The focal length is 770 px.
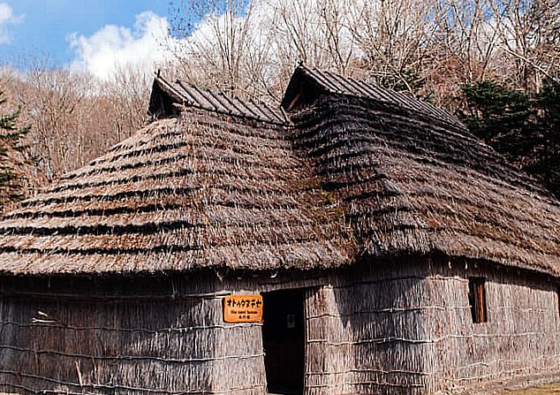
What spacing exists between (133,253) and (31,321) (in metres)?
3.24

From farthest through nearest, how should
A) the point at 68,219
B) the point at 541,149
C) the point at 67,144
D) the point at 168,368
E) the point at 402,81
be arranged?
1. the point at 67,144
2. the point at 402,81
3. the point at 541,149
4. the point at 68,219
5. the point at 168,368

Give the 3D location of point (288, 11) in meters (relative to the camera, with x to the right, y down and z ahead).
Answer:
(0.40, -8.81, 36.41)

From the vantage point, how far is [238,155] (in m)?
14.9

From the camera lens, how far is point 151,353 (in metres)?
12.3

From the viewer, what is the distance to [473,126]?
94.0 ft

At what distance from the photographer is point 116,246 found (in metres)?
12.9

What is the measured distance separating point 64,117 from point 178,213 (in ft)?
108

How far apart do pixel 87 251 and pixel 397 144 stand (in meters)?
7.08

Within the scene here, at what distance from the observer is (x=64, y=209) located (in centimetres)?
1499

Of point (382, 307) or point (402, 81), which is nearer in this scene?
point (382, 307)

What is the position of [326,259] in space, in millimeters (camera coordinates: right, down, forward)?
(811, 1080, 13354)

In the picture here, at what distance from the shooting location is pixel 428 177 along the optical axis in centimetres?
1571

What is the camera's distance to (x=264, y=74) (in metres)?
36.8

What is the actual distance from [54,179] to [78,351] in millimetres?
31140

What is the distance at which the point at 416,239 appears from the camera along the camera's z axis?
13113mm

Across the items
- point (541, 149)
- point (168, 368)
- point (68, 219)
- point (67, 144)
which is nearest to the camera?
point (168, 368)

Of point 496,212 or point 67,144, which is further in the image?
point 67,144

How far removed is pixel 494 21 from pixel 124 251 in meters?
27.3

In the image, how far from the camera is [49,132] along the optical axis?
4367cm

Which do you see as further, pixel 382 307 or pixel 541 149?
pixel 541 149

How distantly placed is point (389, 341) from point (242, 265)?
3471 mm

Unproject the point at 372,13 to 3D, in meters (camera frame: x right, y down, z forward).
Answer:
(4.36, -8.66, 36.03)
